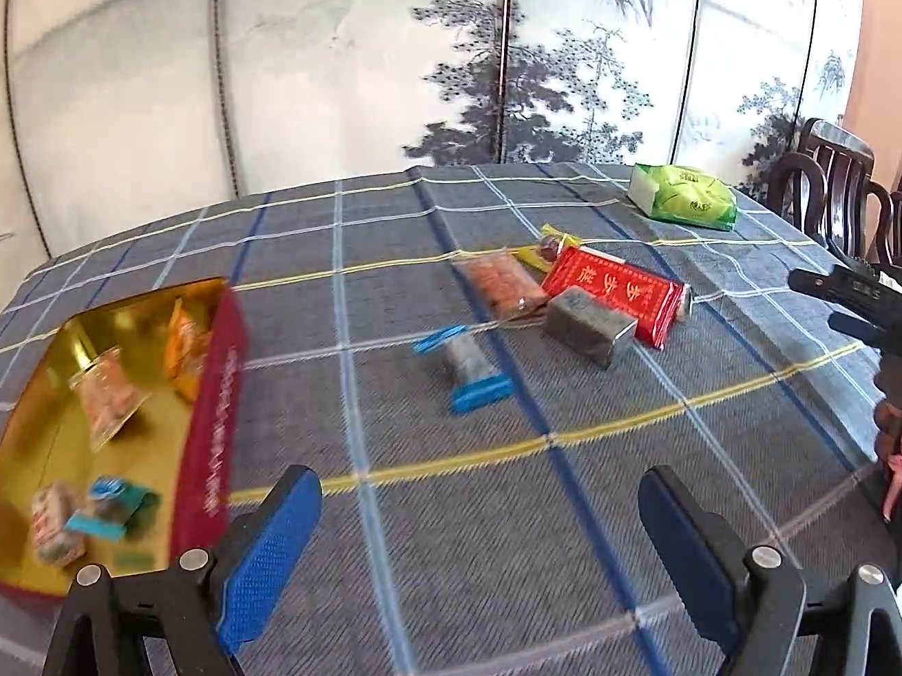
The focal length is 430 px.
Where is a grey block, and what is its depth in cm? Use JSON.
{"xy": [591, 325], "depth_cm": 28.0}
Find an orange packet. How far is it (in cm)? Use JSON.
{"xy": [501, 283], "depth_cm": 33.1}
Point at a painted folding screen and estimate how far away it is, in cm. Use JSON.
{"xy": [346, 56], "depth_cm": 55.8}
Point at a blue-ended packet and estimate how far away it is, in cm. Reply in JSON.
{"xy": [467, 366], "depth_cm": 26.1}
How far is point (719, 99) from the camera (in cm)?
83.2
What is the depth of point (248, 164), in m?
0.63
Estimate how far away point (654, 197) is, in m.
0.48
